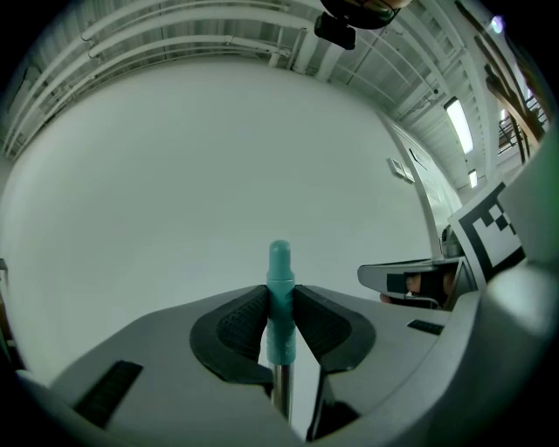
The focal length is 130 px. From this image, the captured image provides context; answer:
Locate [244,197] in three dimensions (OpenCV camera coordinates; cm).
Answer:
(-6.7, -4.7, 24.2)

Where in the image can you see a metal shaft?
(281,393)

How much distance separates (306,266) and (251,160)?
9.83 inches

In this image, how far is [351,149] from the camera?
1.317 ft

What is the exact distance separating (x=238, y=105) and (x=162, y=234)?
16.98 inches

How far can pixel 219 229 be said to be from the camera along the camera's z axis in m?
0.21

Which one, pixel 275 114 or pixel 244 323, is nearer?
pixel 244 323

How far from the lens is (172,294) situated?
16.3 cm

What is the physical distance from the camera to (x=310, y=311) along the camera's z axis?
0.07 m

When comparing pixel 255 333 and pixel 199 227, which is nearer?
pixel 255 333

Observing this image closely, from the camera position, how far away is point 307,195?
0.922 ft

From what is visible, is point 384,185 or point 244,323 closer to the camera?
point 244,323

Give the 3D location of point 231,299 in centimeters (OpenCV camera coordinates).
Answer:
(-2.9, 4.5, 6.9)

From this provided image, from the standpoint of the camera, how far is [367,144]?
1.522 ft

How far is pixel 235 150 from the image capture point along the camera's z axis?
0.888 feet

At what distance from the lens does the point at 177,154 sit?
233 millimetres

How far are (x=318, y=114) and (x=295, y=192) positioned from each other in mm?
412

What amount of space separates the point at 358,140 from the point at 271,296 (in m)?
0.63
